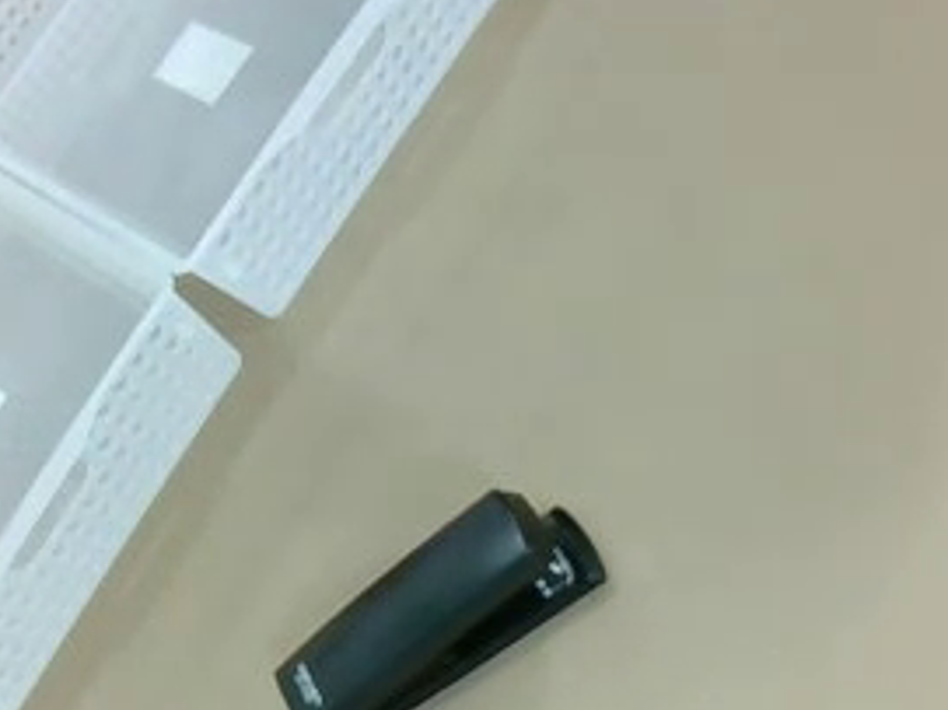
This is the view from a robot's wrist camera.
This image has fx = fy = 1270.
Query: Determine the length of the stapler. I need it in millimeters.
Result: 119
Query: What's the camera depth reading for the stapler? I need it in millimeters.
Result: 422
